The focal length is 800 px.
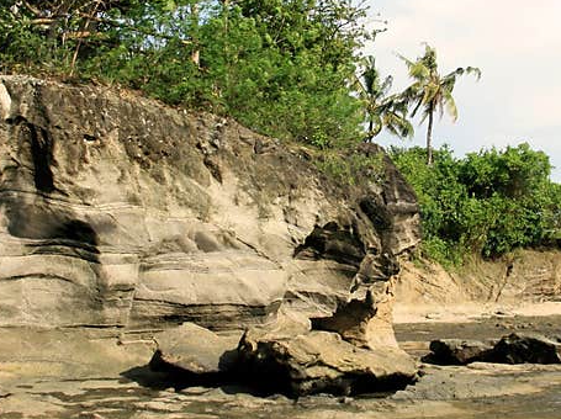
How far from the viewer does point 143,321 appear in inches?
406

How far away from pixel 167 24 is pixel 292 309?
4.88 m

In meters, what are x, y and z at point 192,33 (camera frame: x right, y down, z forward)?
(-1.37, -2.77, 12.65)

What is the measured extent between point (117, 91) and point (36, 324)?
3433 mm

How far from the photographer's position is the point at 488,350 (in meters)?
13.3

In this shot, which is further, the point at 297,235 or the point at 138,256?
the point at 297,235

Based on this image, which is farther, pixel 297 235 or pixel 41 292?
pixel 297 235

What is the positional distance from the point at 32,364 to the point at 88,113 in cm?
314

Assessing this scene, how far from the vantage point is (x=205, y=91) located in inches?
495

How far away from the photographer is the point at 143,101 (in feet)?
36.4

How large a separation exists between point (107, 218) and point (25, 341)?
1746mm

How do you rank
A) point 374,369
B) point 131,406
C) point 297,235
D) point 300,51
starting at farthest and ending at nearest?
point 300,51 > point 297,235 > point 374,369 > point 131,406

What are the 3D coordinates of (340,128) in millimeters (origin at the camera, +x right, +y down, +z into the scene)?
(1108, -1473, 14478)

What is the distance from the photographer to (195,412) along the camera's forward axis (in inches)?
316

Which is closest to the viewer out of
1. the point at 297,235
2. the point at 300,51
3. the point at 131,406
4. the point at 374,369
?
the point at 131,406

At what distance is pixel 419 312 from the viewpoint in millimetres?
28355

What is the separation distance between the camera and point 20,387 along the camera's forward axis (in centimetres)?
859

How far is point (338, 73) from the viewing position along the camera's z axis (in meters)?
16.7

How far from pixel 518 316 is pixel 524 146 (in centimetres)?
981

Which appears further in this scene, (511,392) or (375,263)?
(375,263)

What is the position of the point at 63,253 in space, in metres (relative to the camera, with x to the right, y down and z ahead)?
(-2.62, 0.53, 9.79)

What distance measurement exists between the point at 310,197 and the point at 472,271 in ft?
73.9

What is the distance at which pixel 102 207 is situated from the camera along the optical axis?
393 inches
